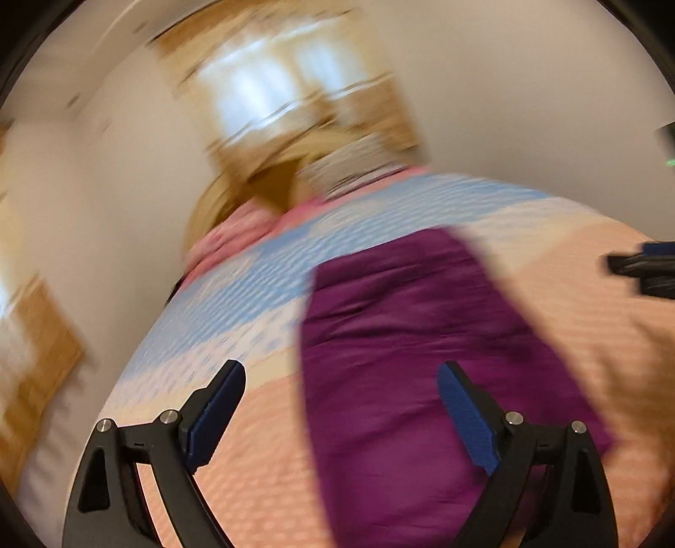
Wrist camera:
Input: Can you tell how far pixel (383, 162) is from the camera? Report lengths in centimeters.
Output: It's 148.7 centimeters away.
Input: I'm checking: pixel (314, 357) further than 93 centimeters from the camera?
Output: No.
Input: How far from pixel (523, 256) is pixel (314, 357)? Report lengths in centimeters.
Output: Somewhere around 40.3 centimeters.
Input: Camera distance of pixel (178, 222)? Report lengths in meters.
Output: Estimated at 1.720 meters.
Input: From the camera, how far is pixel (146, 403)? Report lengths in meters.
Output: 0.465 meters from the camera.
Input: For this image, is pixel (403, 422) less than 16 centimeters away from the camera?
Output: No.
